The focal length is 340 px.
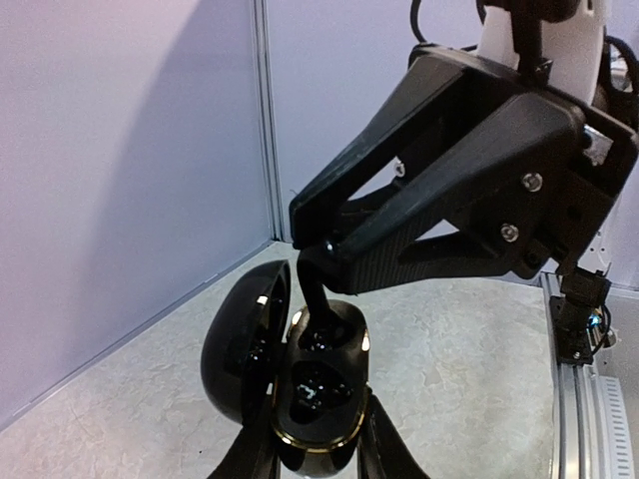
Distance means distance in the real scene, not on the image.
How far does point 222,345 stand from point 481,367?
0.51 metres

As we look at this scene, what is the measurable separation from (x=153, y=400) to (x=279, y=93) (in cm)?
77.2

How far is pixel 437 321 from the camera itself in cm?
57.6

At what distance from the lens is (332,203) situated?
0.09 m

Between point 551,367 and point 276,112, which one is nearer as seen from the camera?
point 551,367

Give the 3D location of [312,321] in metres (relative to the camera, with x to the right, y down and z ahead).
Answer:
(-0.001, 0.025, 0.094)

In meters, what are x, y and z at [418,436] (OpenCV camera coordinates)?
(0.129, 0.254, 0.363)

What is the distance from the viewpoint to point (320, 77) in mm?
779

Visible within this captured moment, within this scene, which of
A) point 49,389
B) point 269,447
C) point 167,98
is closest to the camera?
point 269,447

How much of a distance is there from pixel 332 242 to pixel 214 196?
0.73m

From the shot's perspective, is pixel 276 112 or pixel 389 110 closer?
pixel 389 110

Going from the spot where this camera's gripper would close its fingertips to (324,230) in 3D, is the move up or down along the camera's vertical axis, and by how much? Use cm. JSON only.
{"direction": "up", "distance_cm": 5.4}

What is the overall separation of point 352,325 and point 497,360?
0.49 meters

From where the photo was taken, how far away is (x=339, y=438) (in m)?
0.06

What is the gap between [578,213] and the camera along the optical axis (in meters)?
0.10

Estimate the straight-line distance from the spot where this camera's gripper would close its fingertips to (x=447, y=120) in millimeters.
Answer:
103

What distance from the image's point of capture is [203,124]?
2.311ft

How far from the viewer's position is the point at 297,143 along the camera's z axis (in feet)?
2.91

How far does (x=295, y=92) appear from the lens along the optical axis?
0.83 meters

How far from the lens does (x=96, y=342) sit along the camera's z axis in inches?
20.83

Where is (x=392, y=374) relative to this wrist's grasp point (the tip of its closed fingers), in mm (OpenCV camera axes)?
(114, 156, 378)

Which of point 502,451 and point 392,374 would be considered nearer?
point 502,451

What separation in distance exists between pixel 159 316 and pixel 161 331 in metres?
0.07

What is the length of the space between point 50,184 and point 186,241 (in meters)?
0.34

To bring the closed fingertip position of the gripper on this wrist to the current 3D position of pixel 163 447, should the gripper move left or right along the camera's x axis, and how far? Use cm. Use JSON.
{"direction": "left", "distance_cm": 20.1}

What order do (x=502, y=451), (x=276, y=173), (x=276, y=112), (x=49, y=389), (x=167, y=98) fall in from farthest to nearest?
(x=276, y=173) → (x=276, y=112) → (x=167, y=98) → (x=49, y=389) → (x=502, y=451)

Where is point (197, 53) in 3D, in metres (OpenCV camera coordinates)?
(-0.262, -0.399, 0.644)
